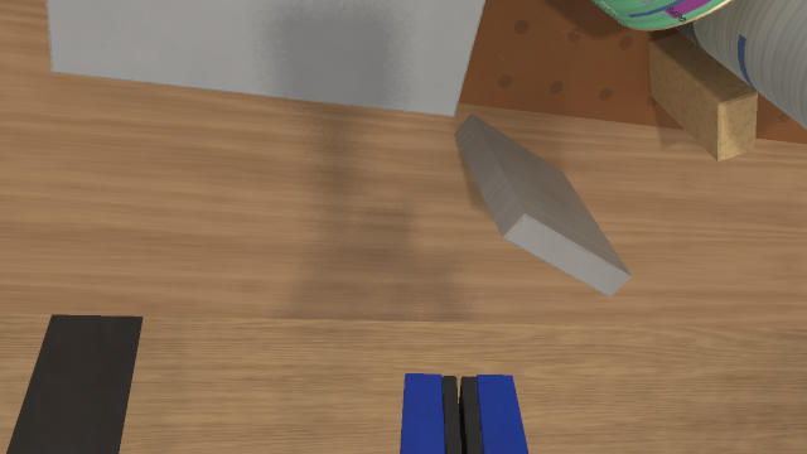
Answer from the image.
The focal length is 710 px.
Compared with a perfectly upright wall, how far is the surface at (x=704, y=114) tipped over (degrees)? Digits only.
0
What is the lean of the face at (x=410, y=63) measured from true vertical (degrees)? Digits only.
90
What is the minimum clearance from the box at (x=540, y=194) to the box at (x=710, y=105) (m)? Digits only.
0.051
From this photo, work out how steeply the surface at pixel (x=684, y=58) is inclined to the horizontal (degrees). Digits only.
90
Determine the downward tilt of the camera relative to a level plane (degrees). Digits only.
53
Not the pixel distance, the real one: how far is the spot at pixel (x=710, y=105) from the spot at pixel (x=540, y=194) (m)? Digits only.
0.069
